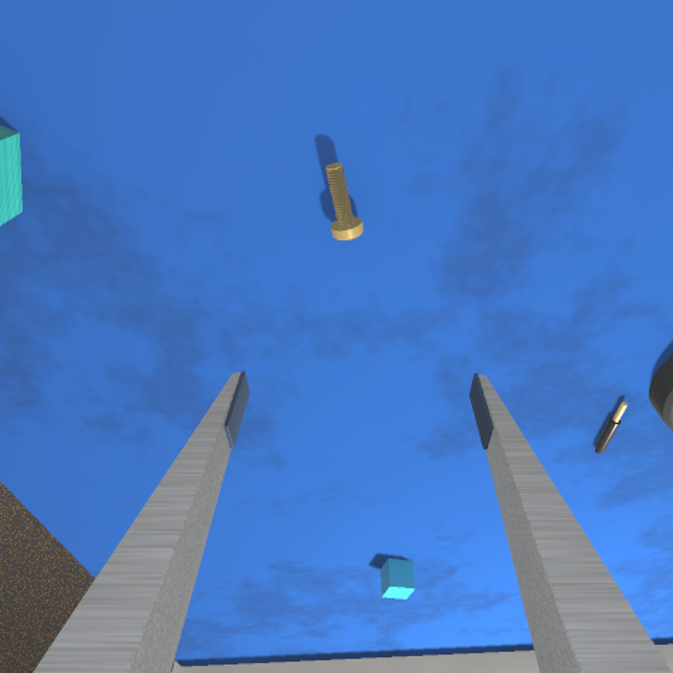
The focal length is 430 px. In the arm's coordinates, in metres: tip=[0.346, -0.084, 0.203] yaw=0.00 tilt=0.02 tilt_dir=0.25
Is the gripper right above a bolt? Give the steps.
Bolt: at (342, 205)
Going straight down, the gripper lands at: (357, 229)
Error right in the image ≈ -0.007 m
Error up in the image ≈ 0.017 m
Image right, in the arm's axes = (cos(yaw), sin(yaw)) = (cos(0.00), sin(0.00)) = (1.000, 0.000)
Image up, in the arm's axes = (-sin(yaw), cos(yaw)) = (0.000, 1.000)
Move = error right * image right + error up * image up = -0.007 * (1.000, 0.000) + 0.017 * (0.000, 1.000) = (-0.007, 0.017) m
New position = tip + move = (0.346, -0.084) + (-0.007, 0.017) = (0.339, -0.067) m
Length of the move = sqrt((-0.007)^2 + 0.017^2) = 0.018 m
Lined up (within 0.02 m)? 0.018 < 0.02, so yes
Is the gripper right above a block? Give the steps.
Block: at (398, 578)
Going straight down, the gripper lands at: (357, 229)
Error right in the image ≈ 0.042 m
Error up in the image ≈ -0.357 m
Image right, in the arm's axes = (cos(yaw), sin(yaw)) = (cos(0.00), sin(0.00)) = (1.000, 0.000)
Image up, in the arm's axes = (-sin(yaw), cos(yaw)) = (0.000, 1.000)
Move = error right * image right + error up * image up = 0.042 * (1.000, 0.000) + (-0.357) * (0.000, 1.000) = (0.042, -0.357) m
New position = tip + move = (0.346, -0.084) + (0.042, -0.357) = (0.388, -0.441) m
Length of the move = sqrt(0.042^2 + (-0.357)^2) = 0.359 m
Lined up (within 0.02 m)? 0.359 >= 0.02, so no
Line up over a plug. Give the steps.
Plug: at (610, 429)
Going straight down, the gripper lands at: (357, 229)
Error right in the image ≈ 0.182 m
Error up in the image ≈ -0.147 m
Image right, in the arm's axes = (cos(yaw), sin(yaw)) = (cos(0.00), sin(0.00)) = (1.000, 0.000)
Image up, in the arm's axes = (-sin(yaw), cos(yaw)) = (0.000, 1.000)
Move = error right * image right + error up * image up = 0.182 * (1.000, 0.000) + (-0.147) * (0.000, 1.000) = (0.182, -0.147) m
New position = tip + move = (0.346, -0.084) + (0.182, -0.147) = (0.528, -0.231) m
Length of the move = sqrt(0.182^2 + (-0.147)^2) = 0.234 m
Lined up before moving (within 0.02 m)? 0.234 >= 0.02, so no
